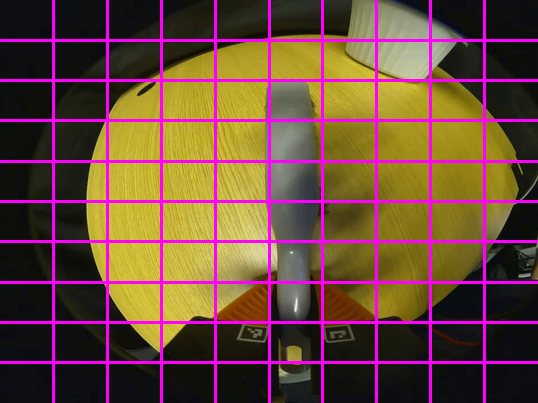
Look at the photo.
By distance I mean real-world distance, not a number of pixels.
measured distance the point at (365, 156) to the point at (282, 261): 12.3 cm.
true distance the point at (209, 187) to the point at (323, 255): 11.5 cm.
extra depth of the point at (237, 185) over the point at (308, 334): 7.0 cm.
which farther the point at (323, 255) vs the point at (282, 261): The point at (323, 255).
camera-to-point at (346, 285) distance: 12.3 cm.
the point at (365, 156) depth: 13.9 cm.
